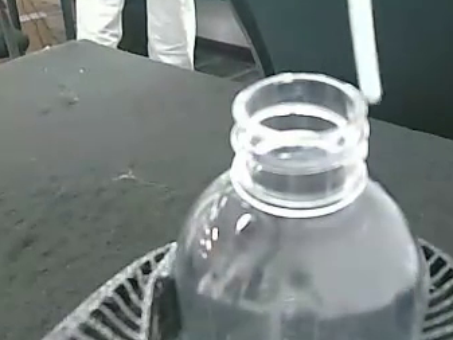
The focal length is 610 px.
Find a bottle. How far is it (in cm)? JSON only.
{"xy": [301, 280], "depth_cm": 10.6}
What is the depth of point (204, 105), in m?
0.611
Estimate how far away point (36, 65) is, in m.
0.740
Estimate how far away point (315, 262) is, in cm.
10.6
